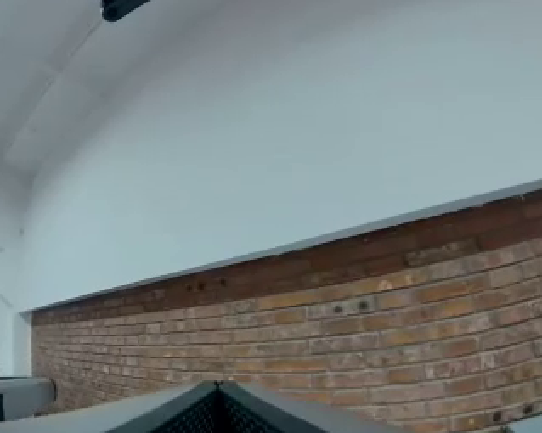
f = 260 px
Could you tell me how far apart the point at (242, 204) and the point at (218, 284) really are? It comes to 36.3 centimetres.
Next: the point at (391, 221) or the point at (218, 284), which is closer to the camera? The point at (391, 221), it seems.
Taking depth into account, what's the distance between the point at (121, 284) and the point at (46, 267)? Roughly 117.1 centimetres in a straight line.
